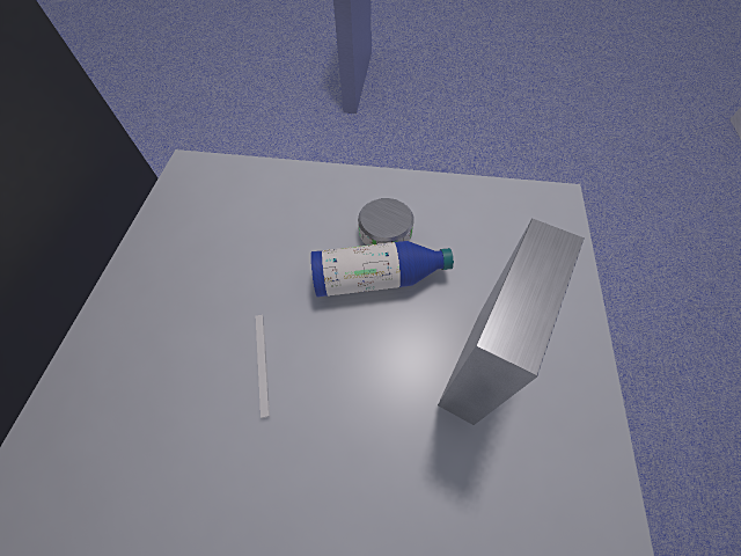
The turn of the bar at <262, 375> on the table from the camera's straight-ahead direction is 10°.
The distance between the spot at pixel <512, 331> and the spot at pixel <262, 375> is 31.9 cm.
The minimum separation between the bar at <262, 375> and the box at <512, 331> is 20.4 cm.
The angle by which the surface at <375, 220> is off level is 0°.
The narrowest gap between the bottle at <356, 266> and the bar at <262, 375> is 7.9 cm.
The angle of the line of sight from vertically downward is 31°.
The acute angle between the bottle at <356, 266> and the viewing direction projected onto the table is 84°.
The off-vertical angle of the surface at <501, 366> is 1°.
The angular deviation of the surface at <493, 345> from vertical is 89°.
